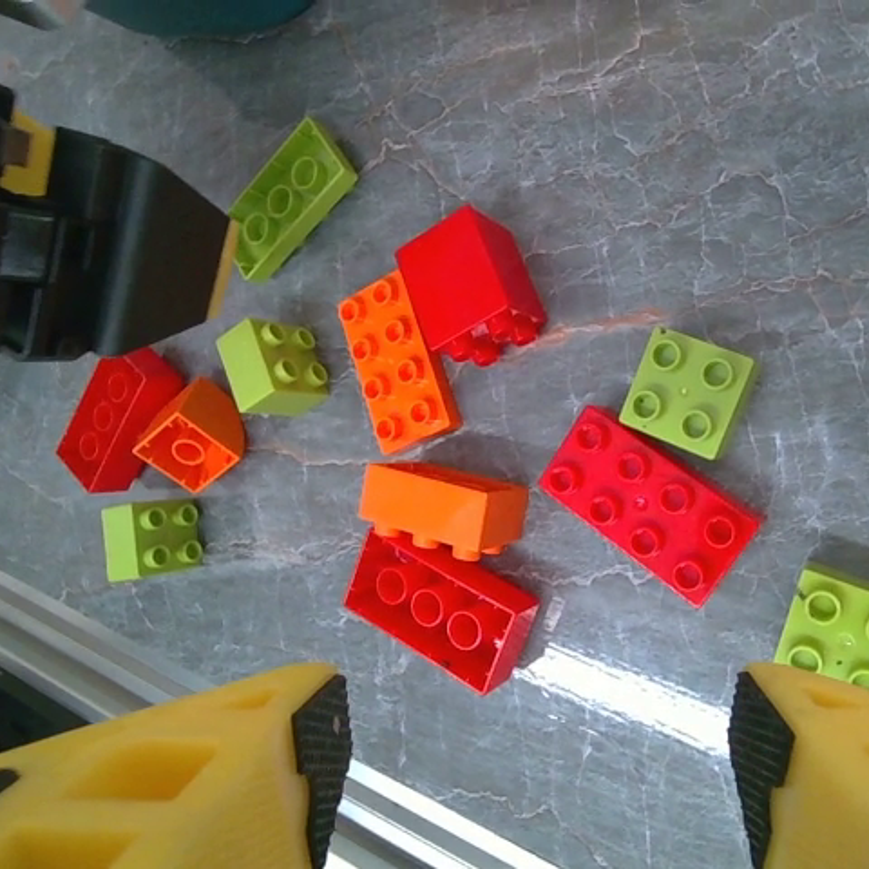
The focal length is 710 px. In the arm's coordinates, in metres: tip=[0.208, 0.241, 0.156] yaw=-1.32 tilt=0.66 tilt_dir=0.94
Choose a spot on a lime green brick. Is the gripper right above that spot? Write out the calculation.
Lime green brick: pixel (692, 384)
Spot straight below the gripper: (726, 568)
Offset right in the image: about -0.010 m
Offset up in the image: about 0.054 m
Image right, in the arm's axes = (cos(yaw), sin(yaw)) = (cos(-1.32), sin(-1.32)) = (0.248, -0.969)
Image up, in the arm's axes = (-sin(yaw), cos(yaw)) = (0.969, 0.248)
Move = offset right * image right + offset up * image up = -0.010 * (0.248, -0.969) + 0.054 * (0.969, 0.248) = (0.050, 0.023) m
Goal = tip + move = (0.208, 0.241) + (0.050, 0.023) = (0.258, 0.264) m
Length of the move = sqrt(0.050^2 + 0.023^2) = 0.055 m
Lined up (within 0.02 m)? 0.055 >= 0.02, so no
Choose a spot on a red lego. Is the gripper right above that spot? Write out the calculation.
Red lego: pixel (683, 529)
Spot straight below the gripper: (726, 568)
Offset right in the image: about -0.013 m
Offset up in the image: about 0.011 m
Image right, in the arm's axes = (cos(yaw), sin(yaw)) = (cos(-1.32), sin(-1.32)) = (0.248, -0.969)
Image up, in the arm's axes = (-sin(yaw), cos(yaw)) = (0.969, 0.248)
Move = offset right * image right + offset up * image up = -0.013 * (0.248, -0.969) + 0.011 * (0.969, 0.248) = (0.007, 0.015) m
Goal = tip + move = (0.208, 0.241) + (0.007, 0.015) = (0.215, 0.256) m
Length of the move = sqrt(0.007^2 + 0.015^2) = 0.017 m
Lined up (within 0.02 m)? 0.017 < 0.02, so yes
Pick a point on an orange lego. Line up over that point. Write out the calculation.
Orange lego: pixel (406, 388)
Spot straight below the gripper: (726, 568)
Offset right in the image: about -0.117 m
Offset up in the image: about 0.058 m
Image right, in the arm's axes = (cos(yaw), sin(yaw)) = (cos(-1.32), sin(-1.32)) = (0.248, -0.969)
Image up, in the arm's axes = (-sin(yaw), cos(yaw)) = (0.969, 0.248)
Move = offset right * image right + offset up * image up = -0.117 * (0.248, -0.969) + 0.058 * (0.969, 0.248) = (0.027, 0.128) m
Goal = tip + move = (0.208, 0.241) + (0.027, 0.128) = (0.235, 0.369) m
Length of the move = sqrt(0.027^2 + 0.128^2) = 0.131 m
Lined up before the move (within 0.02 m)? 0.131 >= 0.02, so no
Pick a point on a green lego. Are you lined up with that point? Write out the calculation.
Green lego: pixel (308, 172)
Spot straight below the gripper: (726, 568)
Offset right in the image: about -0.166 m
Offset up in the image: about 0.148 m
Image right, in the arm's axes = (cos(yaw), sin(yaw)) = (cos(-1.32), sin(-1.32)) = (0.248, -0.969)
Image up, in the arm's axes = (-sin(yaw), cos(yaw)) = (0.969, 0.248)
Move = offset right * image right + offset up * image up = -0.166 * (0.248, -0.969) + 0.148 * (0.969, 0.248) = (0.102, 0.198) m
Goal = tip + move = (0.208, 0.241) + (0.102, 0.198) = (0.310, 0.439) m
Length of the move = sqrt(0.102^2 + 0.198^2) = 0.223 m
Lined up (within 0.02 m)? 0.223 >= 0.02, so no
